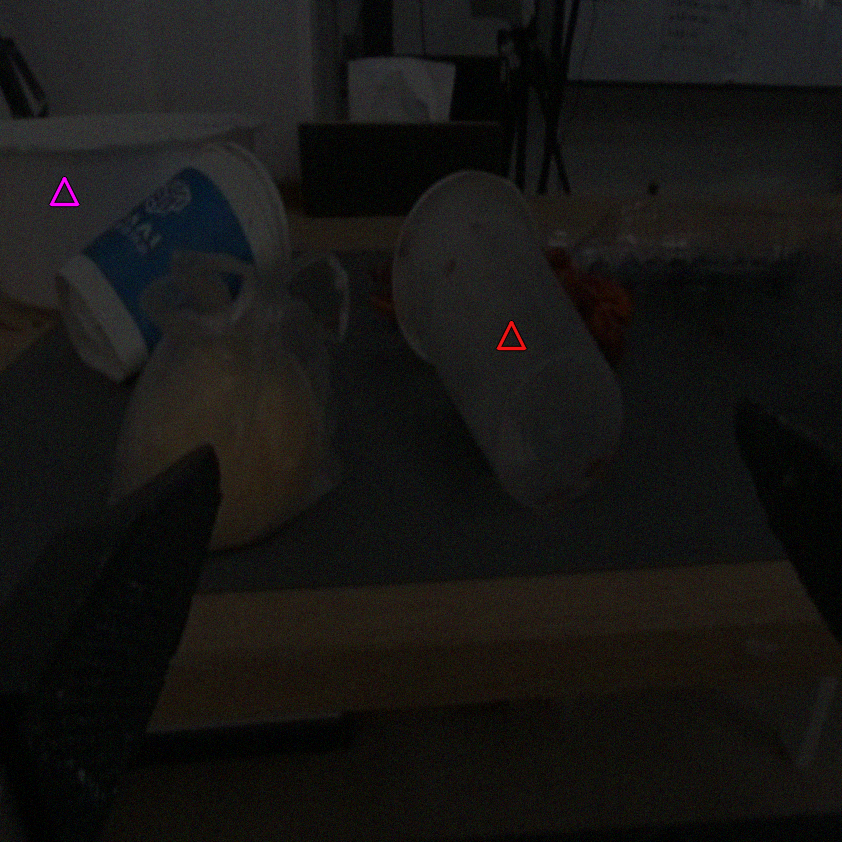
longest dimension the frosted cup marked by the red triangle 5.9 inches.
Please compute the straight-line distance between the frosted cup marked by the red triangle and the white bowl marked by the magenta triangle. 12.2 inches.
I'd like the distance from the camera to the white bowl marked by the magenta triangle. 15.6 inches.
